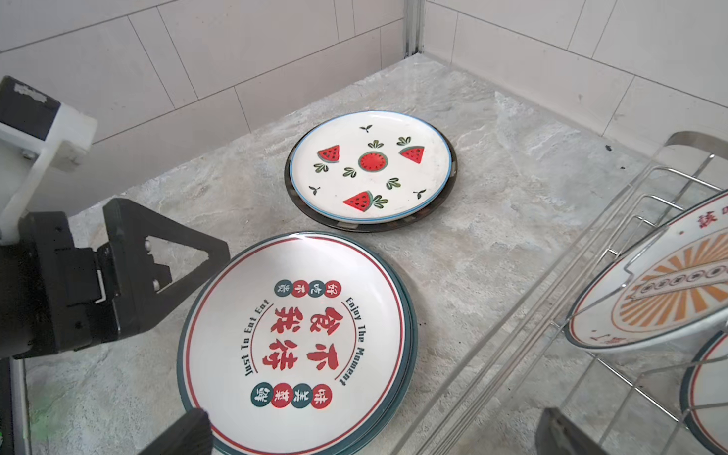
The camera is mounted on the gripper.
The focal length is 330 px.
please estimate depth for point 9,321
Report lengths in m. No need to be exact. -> Around 0.16 m.
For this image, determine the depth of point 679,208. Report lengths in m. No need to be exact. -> I'd estimate 0.38 m.
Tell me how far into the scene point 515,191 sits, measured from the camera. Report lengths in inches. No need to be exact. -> It's roughly 17 in from the lens.
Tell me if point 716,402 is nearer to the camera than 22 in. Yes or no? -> Yes.
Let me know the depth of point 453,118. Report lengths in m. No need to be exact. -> Approximately 0.53 m.
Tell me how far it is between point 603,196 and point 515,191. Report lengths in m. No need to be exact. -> Roughly 0.10 m in a straight line.
